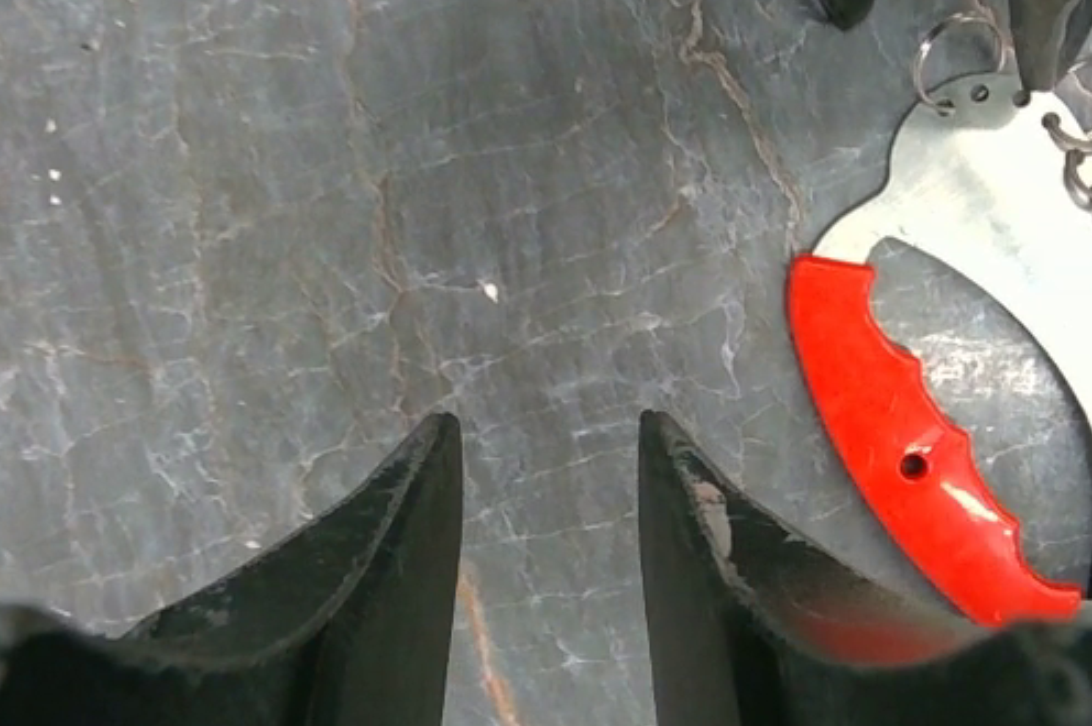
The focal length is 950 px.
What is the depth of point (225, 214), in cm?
26.4
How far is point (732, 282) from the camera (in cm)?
24.4
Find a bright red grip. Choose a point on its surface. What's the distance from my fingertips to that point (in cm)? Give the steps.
Where the fingertips would meet: at (546, 432), depth: about 14.9 cm
Bright red grip: at (899, 445), depth: about 23.5 cm
Forward = object depth - fingertip depth = 23.5 - 14.9 = 8.6 cm
Right of the fingertips: about 8.6 cm
Down from the fingertips: about 1.4 cm
Distance = sqrt(forward^2 + right^2 + down^2) = sqrt(8.6^2 + 8.6^2 + 1.4^2) = 12.2 cm
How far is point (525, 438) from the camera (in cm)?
26.0
